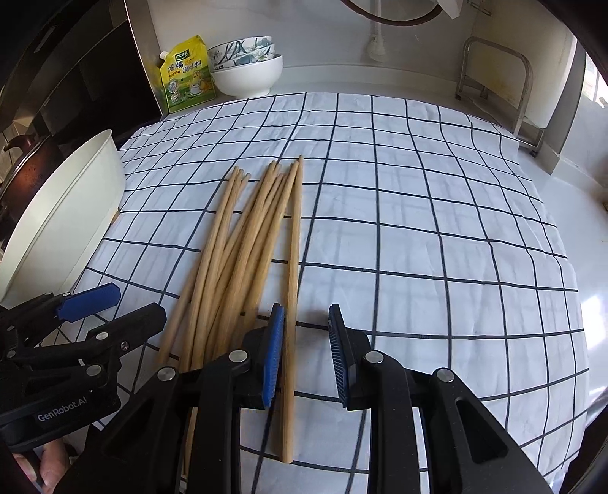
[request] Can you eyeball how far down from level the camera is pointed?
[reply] roughly 54 deg
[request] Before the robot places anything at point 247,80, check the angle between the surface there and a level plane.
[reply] roughly 69 deg
